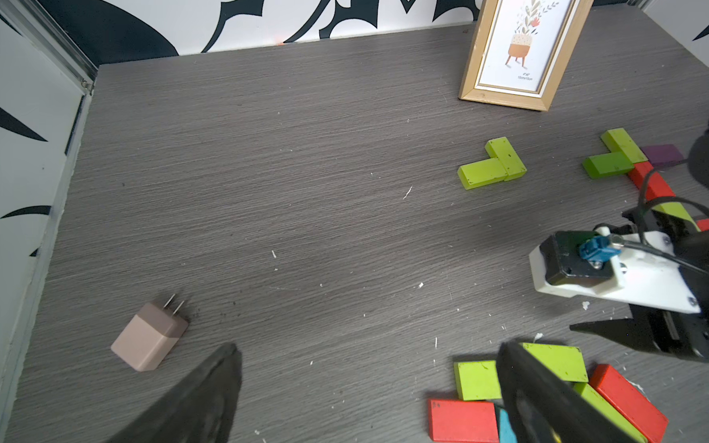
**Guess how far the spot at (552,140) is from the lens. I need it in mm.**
approximately 394 millimeters

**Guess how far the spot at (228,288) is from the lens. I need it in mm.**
approximately 305 millimeters

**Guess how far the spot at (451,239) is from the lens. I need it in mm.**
approximately 329 millimeters

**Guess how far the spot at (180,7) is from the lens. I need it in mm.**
approximately 420 millimeters

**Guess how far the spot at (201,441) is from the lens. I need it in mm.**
approximately 83 millimeters

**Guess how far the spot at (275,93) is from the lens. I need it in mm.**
approximately 434 millimeters

